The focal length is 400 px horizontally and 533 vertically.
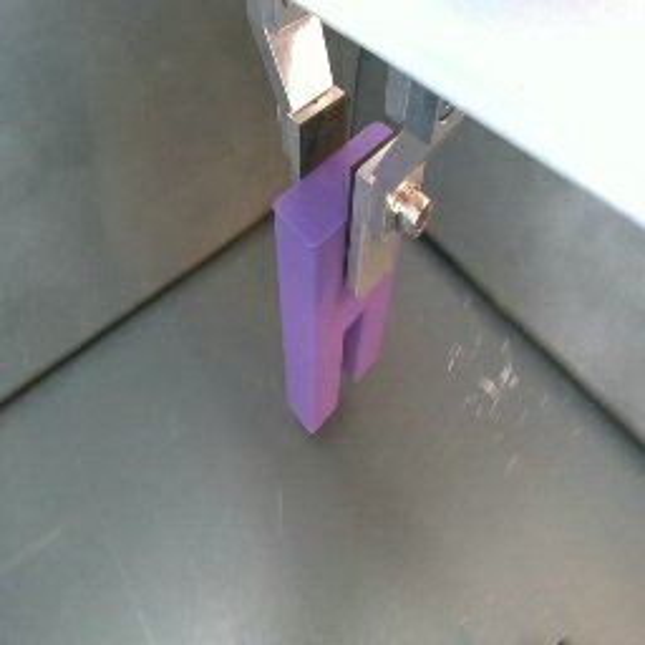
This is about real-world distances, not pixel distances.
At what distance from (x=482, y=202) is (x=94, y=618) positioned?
0.290 meters

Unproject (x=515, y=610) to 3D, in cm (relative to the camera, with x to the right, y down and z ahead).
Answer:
(9.8, 10.5, 19.2)

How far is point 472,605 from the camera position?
19.2 cm

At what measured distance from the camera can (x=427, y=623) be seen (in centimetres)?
18.8

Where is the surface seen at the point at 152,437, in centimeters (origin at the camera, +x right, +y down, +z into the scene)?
(-9.2, 4.8, 22.3)

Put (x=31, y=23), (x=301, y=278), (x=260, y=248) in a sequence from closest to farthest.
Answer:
1. (x=301, y=278)
2. (x=31, y=23)
3. (x=260, y=248)

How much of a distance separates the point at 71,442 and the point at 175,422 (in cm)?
5.7

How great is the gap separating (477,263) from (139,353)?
0.229 m

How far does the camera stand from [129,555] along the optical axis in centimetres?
19.5

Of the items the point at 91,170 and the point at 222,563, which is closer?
the point at 222,563

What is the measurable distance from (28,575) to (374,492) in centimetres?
17.5

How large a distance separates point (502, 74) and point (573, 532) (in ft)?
0.707

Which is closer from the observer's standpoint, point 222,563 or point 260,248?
point 222,563

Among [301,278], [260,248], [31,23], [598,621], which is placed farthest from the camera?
[260,248]

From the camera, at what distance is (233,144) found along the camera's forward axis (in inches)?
10.97

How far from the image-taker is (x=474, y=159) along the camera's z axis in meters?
0.277

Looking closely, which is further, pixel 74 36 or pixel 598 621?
pixel 74 36

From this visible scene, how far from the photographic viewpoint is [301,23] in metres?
0.126

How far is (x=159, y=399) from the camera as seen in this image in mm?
234

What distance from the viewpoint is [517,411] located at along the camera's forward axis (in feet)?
0.787

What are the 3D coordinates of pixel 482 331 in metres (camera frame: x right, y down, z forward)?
(0.113, 0.003, 0.266)

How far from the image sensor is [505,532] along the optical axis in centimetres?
20.8

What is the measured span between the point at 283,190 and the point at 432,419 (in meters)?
0.168
